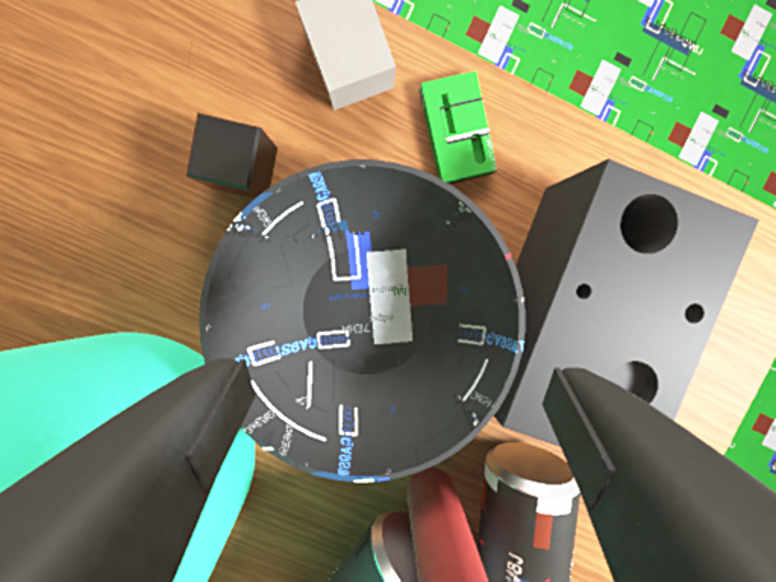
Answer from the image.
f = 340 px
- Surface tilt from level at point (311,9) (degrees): 0
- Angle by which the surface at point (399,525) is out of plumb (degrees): 0
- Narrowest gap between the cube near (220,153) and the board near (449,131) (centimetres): 9.4
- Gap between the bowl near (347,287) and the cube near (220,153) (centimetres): 2.1
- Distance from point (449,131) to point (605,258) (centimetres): 11.7
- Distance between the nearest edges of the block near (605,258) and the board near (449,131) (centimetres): 3.6
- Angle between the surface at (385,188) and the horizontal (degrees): 64
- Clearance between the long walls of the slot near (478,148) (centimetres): 0.7
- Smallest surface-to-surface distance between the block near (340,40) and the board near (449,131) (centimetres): 1.6
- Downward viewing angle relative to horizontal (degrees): 86
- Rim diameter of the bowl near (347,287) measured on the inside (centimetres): 15.2
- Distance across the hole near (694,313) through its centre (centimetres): 1.0
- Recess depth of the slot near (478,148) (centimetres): 0.6
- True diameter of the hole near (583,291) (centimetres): 0.8
